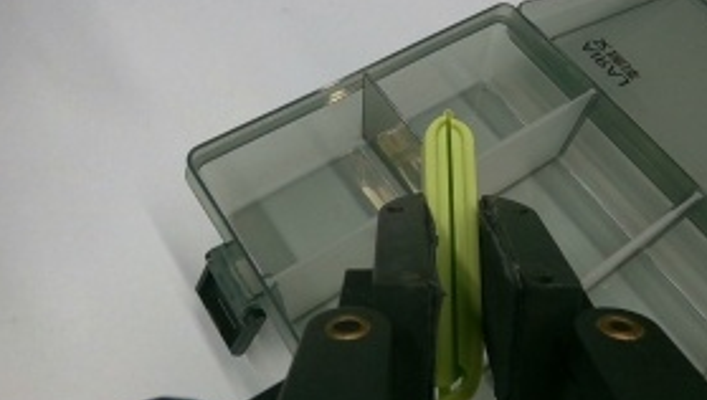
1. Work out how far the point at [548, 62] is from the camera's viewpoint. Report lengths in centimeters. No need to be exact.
That's 20 centimeters.
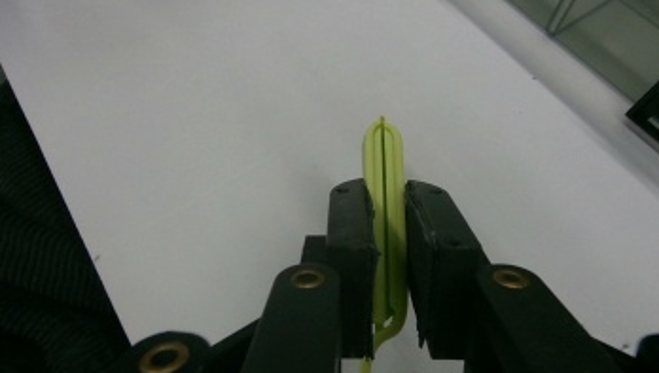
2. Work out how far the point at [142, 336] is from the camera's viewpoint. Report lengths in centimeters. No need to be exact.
That's 13 centimeters.
